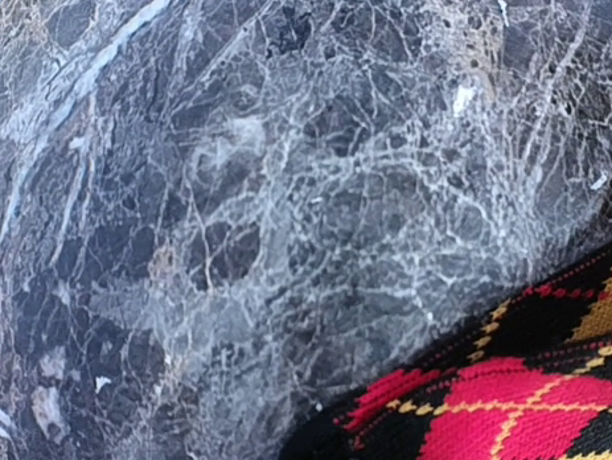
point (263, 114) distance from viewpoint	4.1 in.
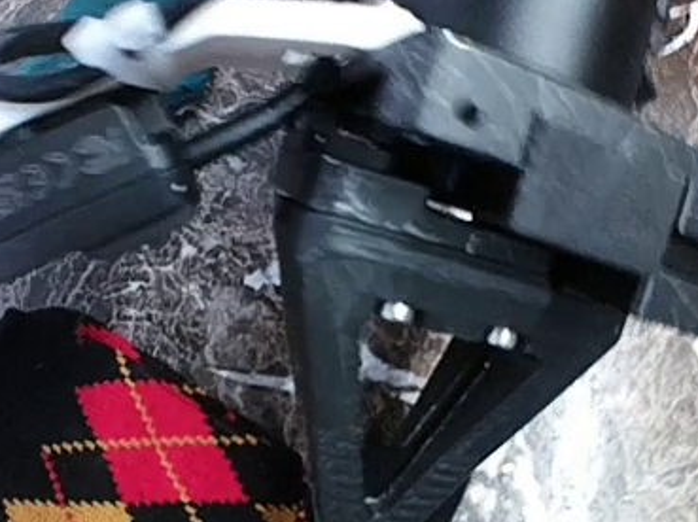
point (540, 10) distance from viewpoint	3.9 in.
